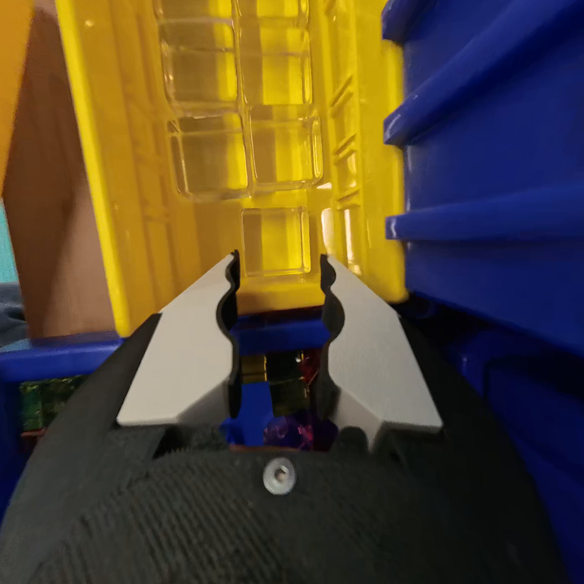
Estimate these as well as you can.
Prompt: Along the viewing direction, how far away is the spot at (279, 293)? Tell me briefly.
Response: Seen from the camera, the spot at (279, 293) lies at a depth of 154 mm.

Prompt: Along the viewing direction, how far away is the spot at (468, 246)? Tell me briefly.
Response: Seen from the camera, the spot at (468, 246) lies at a depth of 74 mm.

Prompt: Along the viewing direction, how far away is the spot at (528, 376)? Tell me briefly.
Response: Seen from the camera, the spot at (528, 376) lies at a depth of 113 mm.

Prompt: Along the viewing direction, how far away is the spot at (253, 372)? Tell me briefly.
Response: Seen from the camera, the spot at (253, 372) lies at a depth of 183 mm.

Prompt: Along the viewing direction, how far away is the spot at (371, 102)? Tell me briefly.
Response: Seen from the camera, the spot at (371, 102) lies at a depth of 105 mm.

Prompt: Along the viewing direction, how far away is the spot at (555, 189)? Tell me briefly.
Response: Seen from the camera, the spot at (555, 189) lies at a depth of 46 mm.

